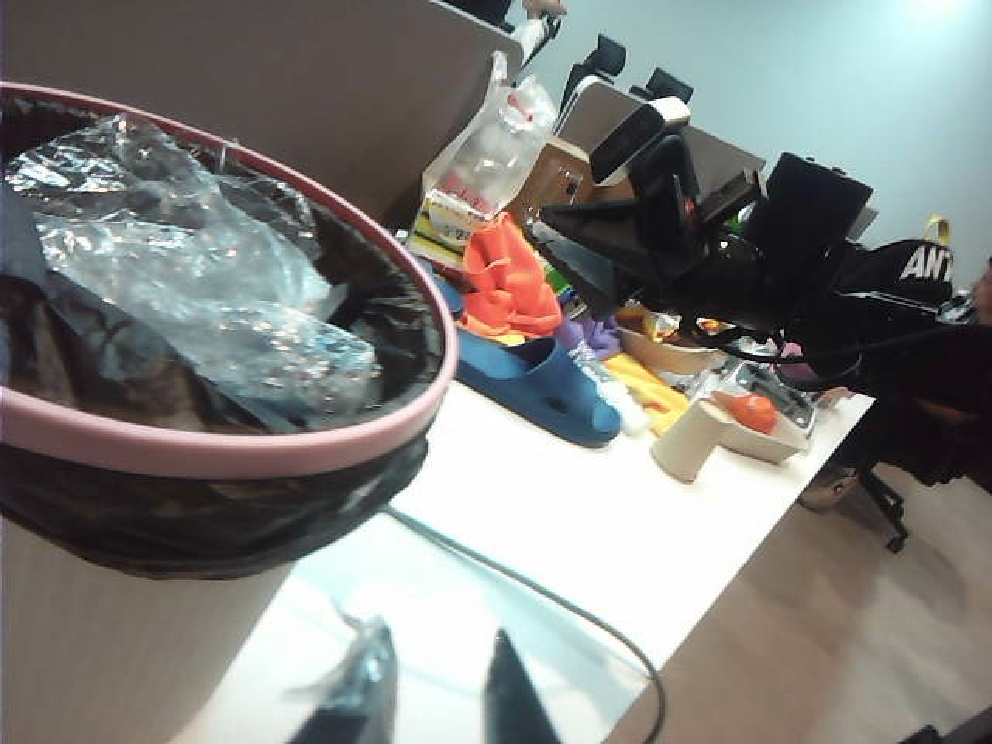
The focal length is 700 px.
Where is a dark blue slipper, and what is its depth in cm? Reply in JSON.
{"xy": [532, 378], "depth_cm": 85.4}
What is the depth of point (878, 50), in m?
4.197
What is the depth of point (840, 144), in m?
4.311
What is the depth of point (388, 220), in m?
1.070
